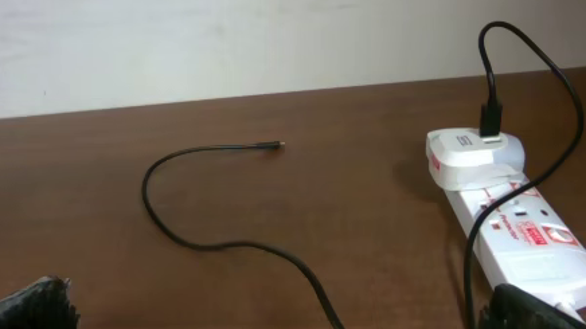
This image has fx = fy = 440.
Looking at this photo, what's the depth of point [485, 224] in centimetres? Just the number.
32.1

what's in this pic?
A wrist or gripper camera view of a brown surface with a black cable lying on it, a white power strip holding a charger at the right, a pale wall behind, and dark gripper tips at the lower edges.

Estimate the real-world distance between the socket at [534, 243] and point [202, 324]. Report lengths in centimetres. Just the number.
23.1

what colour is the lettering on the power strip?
The lettering is red.

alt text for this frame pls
A black cable on a brown tabletop beside a white power strip with a charger plugged in.

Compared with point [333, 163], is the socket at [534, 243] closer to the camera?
Yes

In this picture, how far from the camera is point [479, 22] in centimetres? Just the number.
57.7

